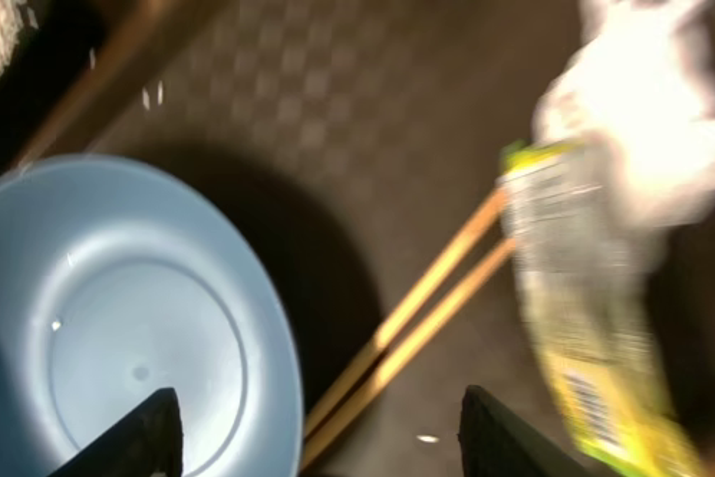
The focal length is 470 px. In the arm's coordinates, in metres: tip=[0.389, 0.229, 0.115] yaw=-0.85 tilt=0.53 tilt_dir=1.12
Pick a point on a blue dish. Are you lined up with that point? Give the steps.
Blue dish: at (94, 296)
Where the gripper would land: (387, 347)
Gap right in the picture: about -0.156 m
Gap up in the picture: about 0.021 m
Picture right, in the arm's axes = (cos(yaw), sin(yaw)) = (cos(-0.85), sin(-0.85)) = (0.660, -0.751)
Picture up, in the arm's axes = (-sin(yaw), cos(yaw)) = (0.751, 0.660)
Move = gap right * picture right + gap up * picture up = -0.156 * (0.660, -0.751) + 0.021 * (0.751, 0.660) = (-0.087, 0.131) m
Target = tip + move = (0.389, 0.229) + (-0.087, 0.131) = (0.302, 0.360) m
Length of the move = sqrt((-0.087)^2 + 0.131^2) = 0.157 m
Lined up (within 0.02 m)? 0.157 >= 0.02, so no
